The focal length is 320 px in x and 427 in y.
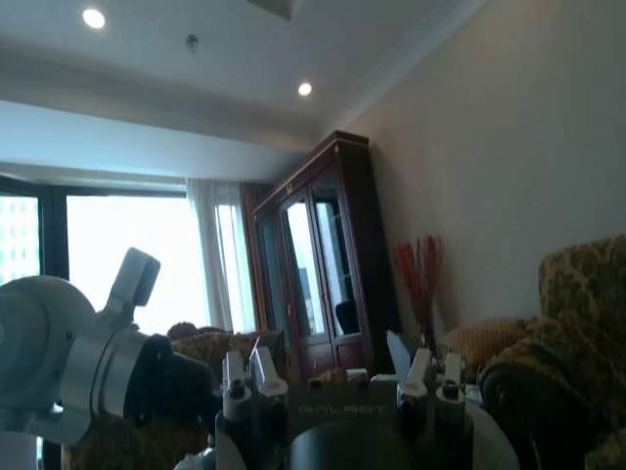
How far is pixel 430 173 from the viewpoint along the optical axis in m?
2.60

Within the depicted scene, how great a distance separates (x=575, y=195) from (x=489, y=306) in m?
0.73

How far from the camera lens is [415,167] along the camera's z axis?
8.915ft

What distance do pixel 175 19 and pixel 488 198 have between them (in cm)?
232.4

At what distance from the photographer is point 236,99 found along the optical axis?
295.9 cm

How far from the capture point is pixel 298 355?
3.33 meters

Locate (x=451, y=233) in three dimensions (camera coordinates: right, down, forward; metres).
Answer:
(1.046, -0.035, 2.470)

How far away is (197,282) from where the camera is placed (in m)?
3.93

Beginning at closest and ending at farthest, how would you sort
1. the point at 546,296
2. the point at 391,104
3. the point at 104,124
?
the point at 546,296 → the point at 104,124 → the point at 391,104

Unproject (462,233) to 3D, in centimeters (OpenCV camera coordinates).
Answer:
(109.8, -3.4, 240.1)

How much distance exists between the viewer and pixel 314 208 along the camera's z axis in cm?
309.1

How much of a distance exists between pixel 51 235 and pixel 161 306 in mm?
1187

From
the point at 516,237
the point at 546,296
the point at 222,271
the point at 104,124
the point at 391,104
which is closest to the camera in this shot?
the point at 546,296

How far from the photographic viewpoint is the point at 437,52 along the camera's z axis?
253.2 cm

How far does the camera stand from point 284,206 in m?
3.51

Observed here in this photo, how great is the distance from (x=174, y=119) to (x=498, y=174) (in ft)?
8.46

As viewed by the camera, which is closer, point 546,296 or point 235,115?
point 546,296

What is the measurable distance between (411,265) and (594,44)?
4.856 feet

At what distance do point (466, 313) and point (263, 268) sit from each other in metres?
2.37

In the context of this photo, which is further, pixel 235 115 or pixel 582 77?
pixel 235 115

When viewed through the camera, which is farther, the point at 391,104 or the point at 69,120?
the point at 391,104

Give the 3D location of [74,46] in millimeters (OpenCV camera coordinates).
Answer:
(-1613, -964, 2114)

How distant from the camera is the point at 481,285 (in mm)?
2289
